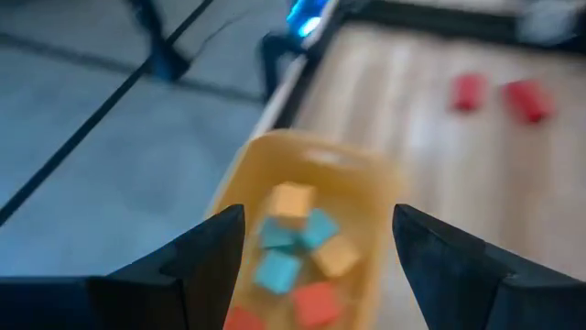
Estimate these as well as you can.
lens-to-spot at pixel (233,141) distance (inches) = 53.9
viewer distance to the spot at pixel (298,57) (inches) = 16.3
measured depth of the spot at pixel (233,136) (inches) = 54.6
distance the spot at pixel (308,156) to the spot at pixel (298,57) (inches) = 7.7
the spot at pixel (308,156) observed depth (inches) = 11.2
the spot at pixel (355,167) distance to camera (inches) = 10.7
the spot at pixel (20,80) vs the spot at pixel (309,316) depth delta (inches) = 59.8
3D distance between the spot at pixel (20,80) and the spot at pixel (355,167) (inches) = 90.1
